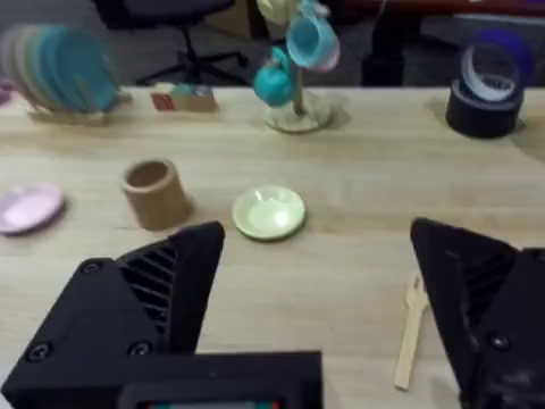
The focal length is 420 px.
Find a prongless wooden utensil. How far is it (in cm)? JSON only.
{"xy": [416, 299], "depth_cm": 38.3}
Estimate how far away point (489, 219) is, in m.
0.46
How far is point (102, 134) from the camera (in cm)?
59.7
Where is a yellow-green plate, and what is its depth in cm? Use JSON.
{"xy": [269, 209], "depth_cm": 47.2}
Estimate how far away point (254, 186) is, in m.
0.51
